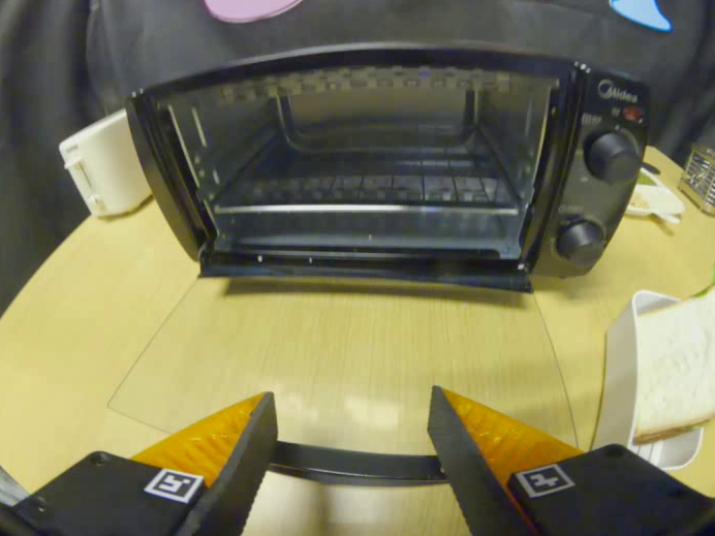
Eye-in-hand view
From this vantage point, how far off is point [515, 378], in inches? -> About 8 in from the camera.
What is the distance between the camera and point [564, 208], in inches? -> 7 in.
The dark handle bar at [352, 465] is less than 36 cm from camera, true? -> yep
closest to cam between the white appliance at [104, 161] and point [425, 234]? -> Point [425, 234] is closer to the camera.
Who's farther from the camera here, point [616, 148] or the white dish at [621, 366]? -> The white dish at [621, 366] is the more distant one.
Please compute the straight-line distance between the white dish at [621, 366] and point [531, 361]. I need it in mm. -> Around 67 mm, point to point.
